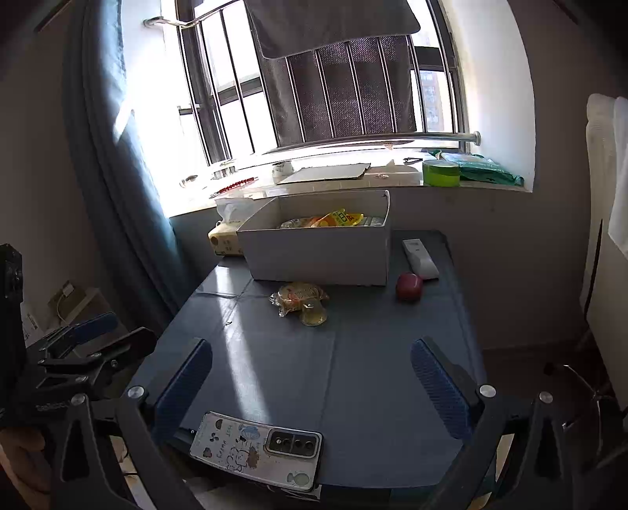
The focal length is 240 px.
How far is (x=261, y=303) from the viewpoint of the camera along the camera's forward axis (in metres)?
0.457

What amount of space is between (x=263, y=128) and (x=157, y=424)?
1.126 meters

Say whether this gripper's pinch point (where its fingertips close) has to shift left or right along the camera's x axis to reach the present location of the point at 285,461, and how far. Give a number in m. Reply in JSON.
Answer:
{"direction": "left", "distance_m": 0.028}

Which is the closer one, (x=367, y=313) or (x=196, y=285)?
(x=367, y=313)

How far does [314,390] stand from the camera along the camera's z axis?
0.950 feet

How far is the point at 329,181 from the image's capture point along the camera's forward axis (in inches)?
26.04

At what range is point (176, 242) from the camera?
750 millimetres

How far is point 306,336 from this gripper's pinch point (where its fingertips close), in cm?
25.1

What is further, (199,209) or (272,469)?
(199,209)

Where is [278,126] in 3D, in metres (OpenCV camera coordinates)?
(-0.134, -0.634, 0.914)

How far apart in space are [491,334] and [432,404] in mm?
750

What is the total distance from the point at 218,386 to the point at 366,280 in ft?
1.012

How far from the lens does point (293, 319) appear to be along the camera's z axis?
407 millimetres

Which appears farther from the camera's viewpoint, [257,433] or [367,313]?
[367,313]

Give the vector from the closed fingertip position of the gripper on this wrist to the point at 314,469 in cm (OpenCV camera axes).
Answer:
(0.4, 17.3, 6.4)

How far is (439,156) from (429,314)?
638mm

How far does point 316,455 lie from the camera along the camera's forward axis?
0.676 ft

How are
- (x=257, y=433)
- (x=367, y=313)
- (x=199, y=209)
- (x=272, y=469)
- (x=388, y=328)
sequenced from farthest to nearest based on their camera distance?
(x=199, y=209) → (x=367, y=313) → (x=388, y=328) → (x=257, y=433) → (x=272, y=469)

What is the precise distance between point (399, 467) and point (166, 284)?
84.9 cm

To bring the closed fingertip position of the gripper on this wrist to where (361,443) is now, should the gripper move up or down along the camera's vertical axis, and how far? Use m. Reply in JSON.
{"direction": "down", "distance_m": 0.157}

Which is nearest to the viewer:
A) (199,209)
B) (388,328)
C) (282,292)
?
(388,328)

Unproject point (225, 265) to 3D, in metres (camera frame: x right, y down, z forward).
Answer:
(-0.218, -0.014, 0.605)

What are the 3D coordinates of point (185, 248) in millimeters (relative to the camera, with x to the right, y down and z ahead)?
(-463, -84, 818)

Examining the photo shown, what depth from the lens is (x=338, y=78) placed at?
73.0cm

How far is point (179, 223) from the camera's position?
29.70 inches

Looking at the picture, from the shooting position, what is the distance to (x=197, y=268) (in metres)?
0.864

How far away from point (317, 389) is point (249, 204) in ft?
1.574
